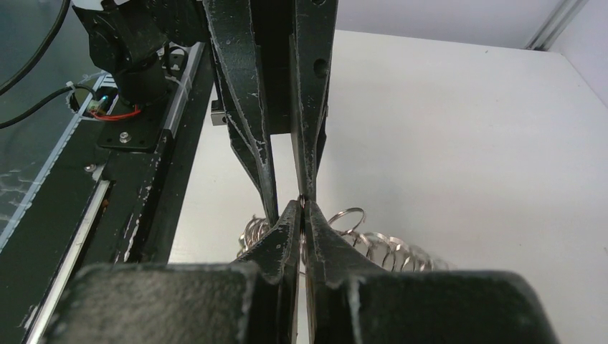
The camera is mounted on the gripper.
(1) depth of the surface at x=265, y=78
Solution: In this image, the depth of the surface at x=265, y=78 is roughly 178 millimeters.
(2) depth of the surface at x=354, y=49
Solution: In this image, the depth of the surface at x=354, y=49 is roughly 577 millimeters.
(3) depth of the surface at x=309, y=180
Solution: In this image, the depth of the surface at x=309, y=180 is roughly 155 millimeters.
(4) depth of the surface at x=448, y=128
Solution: In this image, the depth of the surface at x=448, y=128 is roughly 479 millimeters.
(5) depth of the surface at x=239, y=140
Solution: In this image, the depth of the surface at x=239, y=140 is roughly 200 millimeters.
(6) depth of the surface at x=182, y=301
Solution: In this image, the depth of the surface at x=182, y=301 is roughly 31 millimeters.
